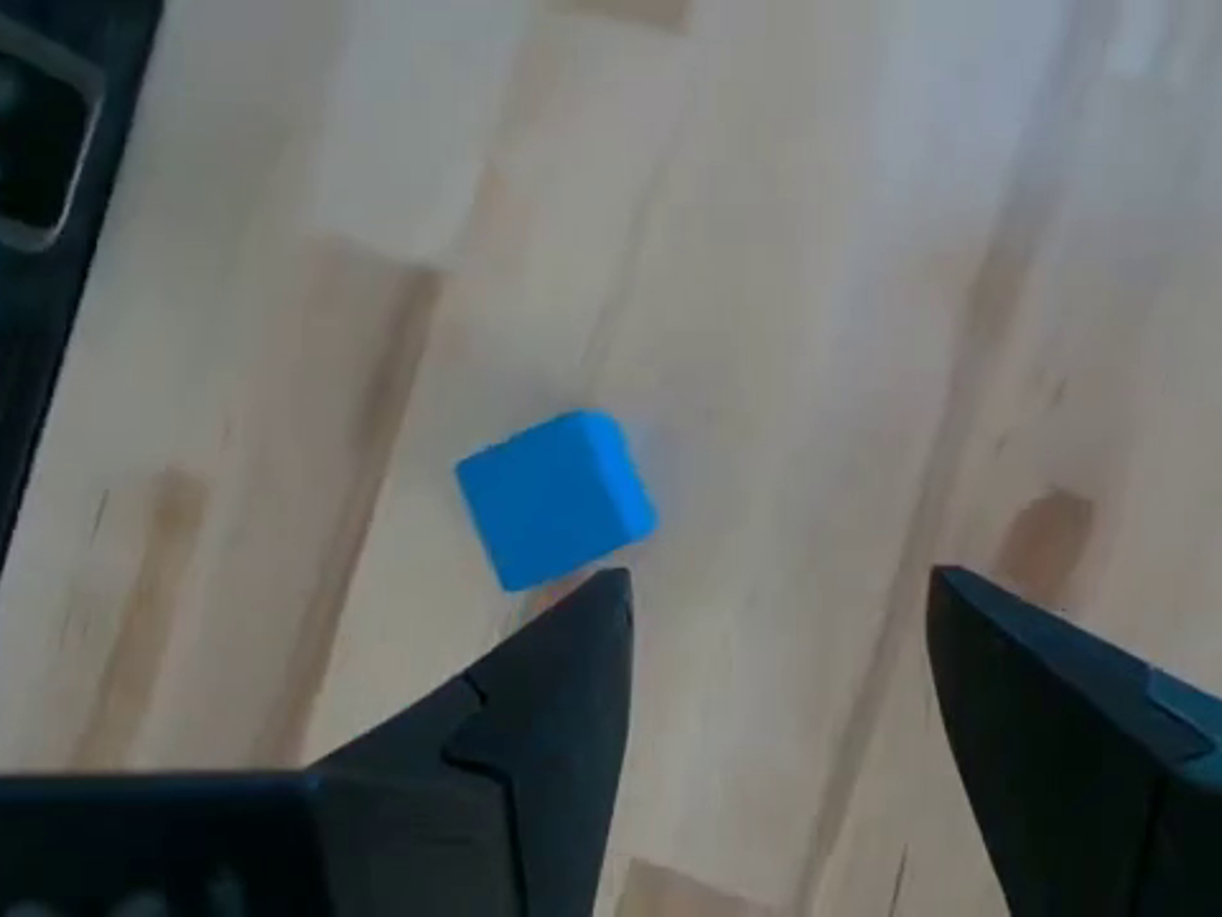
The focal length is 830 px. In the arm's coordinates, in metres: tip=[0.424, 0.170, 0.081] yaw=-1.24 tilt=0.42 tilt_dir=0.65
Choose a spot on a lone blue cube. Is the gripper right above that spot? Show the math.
Lone blue cube: at (553, 497)
Spot straight below the gripper: (801, 554)
Offset right in the image ≈ -0.049 m
Offset up in the image ≈ 0.014 m
Image right, in the arm's axes = (cos(yaw), sin(yaw)) = (cos(-1.24), sin(-1.24)) = (0.325, -0.946)
Image up, in the arm's axes = (-sin(yaw), cos(yaw)) = (0.946, 0.325)
Move = offset right × image right + offset up × image up = -0.049 × (0.325, -0.946) + 0.014 × (0.946, 0.325) = (-0.003, 0.051) m
Goal = tip + move = (0.424, 0.170) + (-0.003, 0.051) = (0.421, 0.221) m
Distance to move = √((-0.003)² + 0.051²) = 0.051 m
Lined up (within 0.02 m)? 0.051 ≥ 0.02, so no
